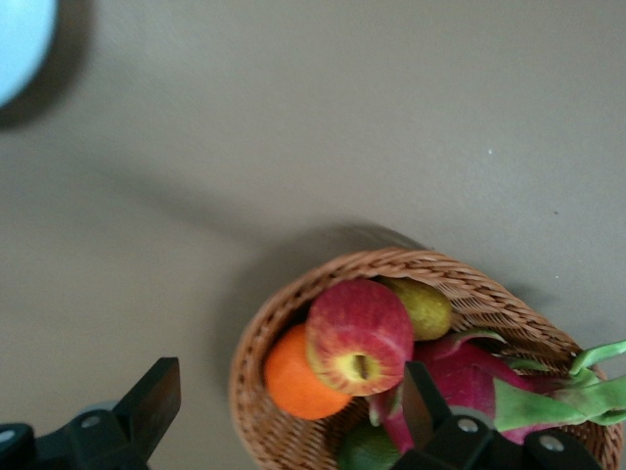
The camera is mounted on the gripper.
L/R offset to the apple at [360, 336] from the tips? right 1.4 inches
What's the approach distance from the fingertips to the apple at [360, 336]? 2.3 inches
